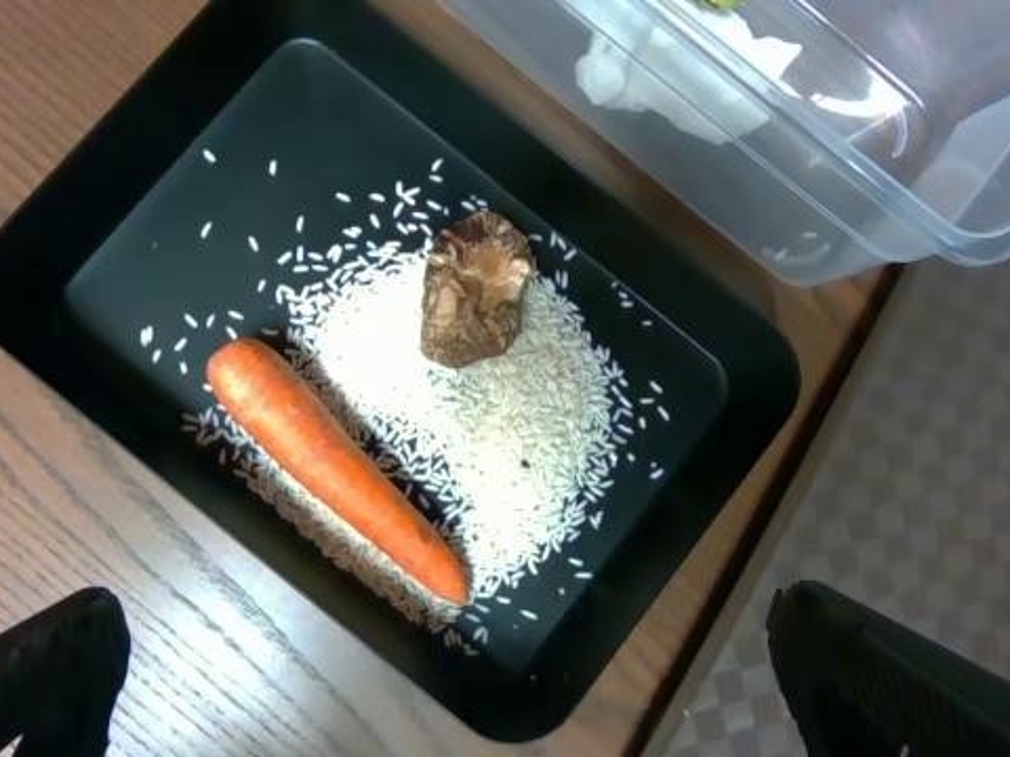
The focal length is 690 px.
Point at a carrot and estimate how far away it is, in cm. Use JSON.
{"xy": [266, 396], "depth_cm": 25.3}
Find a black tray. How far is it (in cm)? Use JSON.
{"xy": [289, 83], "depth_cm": 29.6}
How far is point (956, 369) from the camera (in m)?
0.30
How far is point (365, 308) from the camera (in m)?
0.29
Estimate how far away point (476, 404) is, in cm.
28.5
